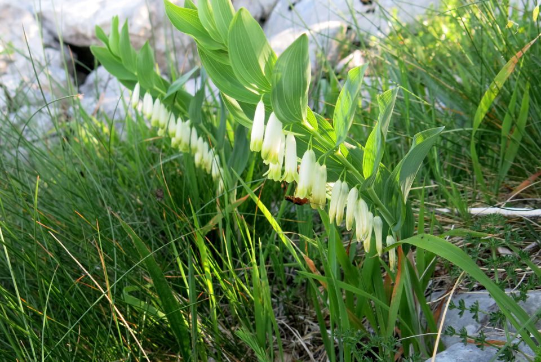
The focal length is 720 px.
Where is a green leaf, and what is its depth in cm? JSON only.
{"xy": [162, 291], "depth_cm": 35.4}
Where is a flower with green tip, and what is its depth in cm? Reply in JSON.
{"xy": [257, 128], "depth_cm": 31.7}
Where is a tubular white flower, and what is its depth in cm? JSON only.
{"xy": [271, 140], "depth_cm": 31.5}
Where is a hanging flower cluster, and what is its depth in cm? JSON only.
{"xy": [314, 182], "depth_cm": 31.7}
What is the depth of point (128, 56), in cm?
49.1
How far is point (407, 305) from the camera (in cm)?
34.8
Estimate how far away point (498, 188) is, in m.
0.438
